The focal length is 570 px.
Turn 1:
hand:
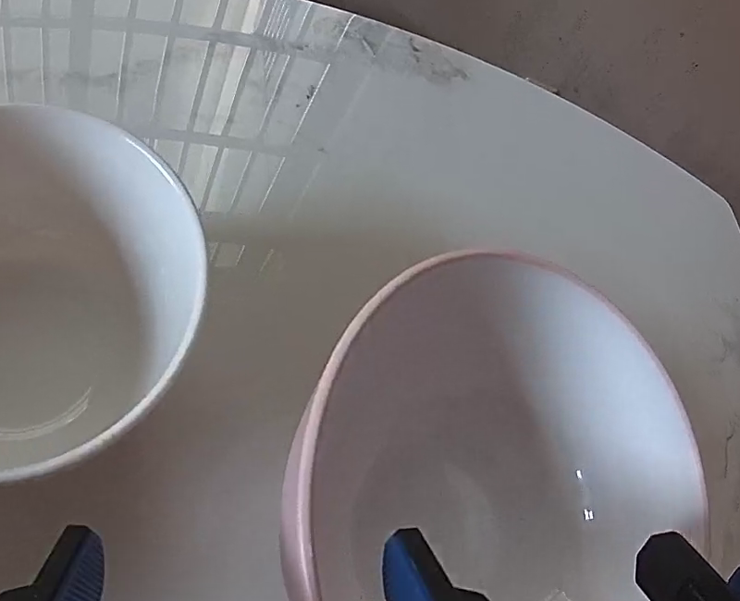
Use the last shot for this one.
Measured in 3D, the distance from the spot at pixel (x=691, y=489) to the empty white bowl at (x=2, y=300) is 254 millimetres.
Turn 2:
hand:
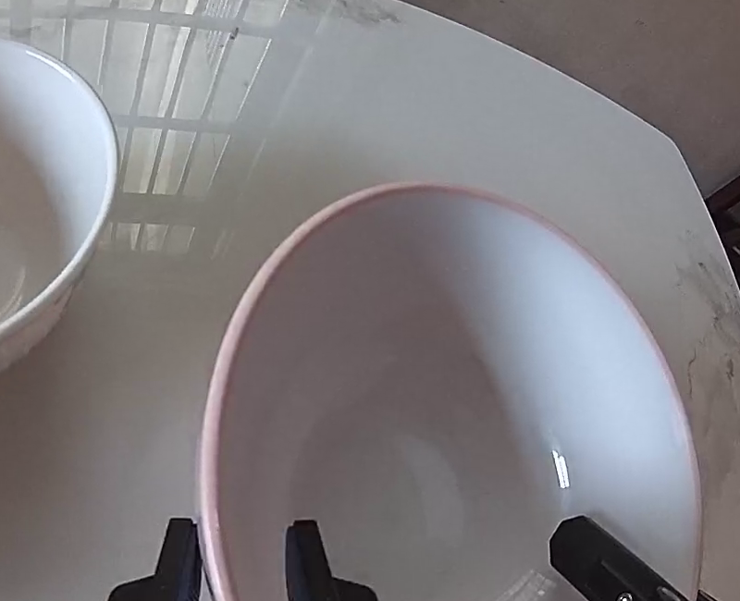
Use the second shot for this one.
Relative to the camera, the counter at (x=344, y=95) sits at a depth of 292 millimetres.
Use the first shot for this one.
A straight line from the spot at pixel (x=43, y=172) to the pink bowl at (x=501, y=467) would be 198 millimetres long.
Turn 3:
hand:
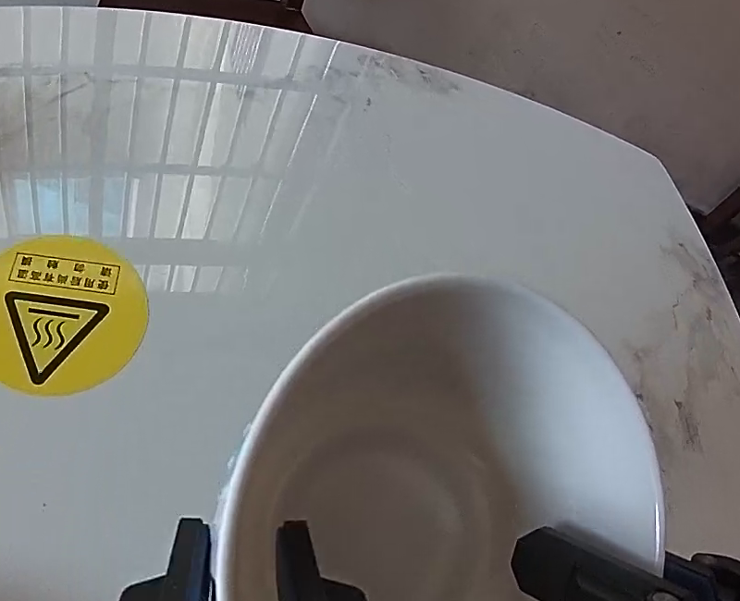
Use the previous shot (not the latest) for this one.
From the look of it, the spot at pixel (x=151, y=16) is 259 millimetres from the camera.
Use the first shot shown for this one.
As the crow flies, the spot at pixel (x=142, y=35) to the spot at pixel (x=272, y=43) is 74 millimetres.
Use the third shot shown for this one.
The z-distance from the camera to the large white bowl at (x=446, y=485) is 157 millimetres.
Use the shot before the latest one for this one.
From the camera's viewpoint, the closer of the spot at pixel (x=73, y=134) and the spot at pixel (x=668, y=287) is the spot at pixel (x=73, y=134).
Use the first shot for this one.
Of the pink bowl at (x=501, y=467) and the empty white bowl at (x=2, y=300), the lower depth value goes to the empty white bowl.
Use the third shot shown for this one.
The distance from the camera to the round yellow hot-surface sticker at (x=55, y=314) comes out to 257 millimetres.
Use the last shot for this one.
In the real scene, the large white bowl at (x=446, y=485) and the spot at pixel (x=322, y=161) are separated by 296 millimetres, point to point.
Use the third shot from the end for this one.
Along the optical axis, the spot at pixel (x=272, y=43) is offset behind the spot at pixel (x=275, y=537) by 124 millimetres.
